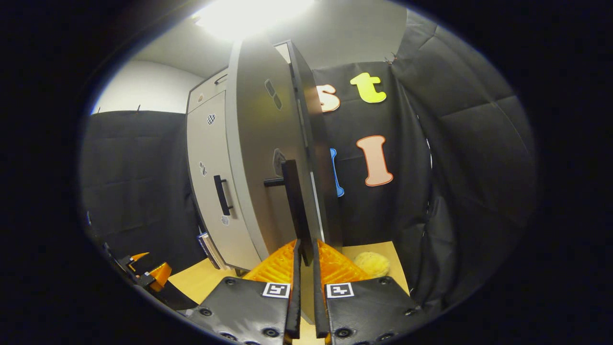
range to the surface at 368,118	84.6 cm.
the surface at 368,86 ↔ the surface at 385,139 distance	43.3 cm.
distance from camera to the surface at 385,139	82.9 cm.
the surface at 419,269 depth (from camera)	69.6 cm.
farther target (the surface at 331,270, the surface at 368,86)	The surface at 368,86.
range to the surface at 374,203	89.7 cm.
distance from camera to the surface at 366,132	86.1 cm.
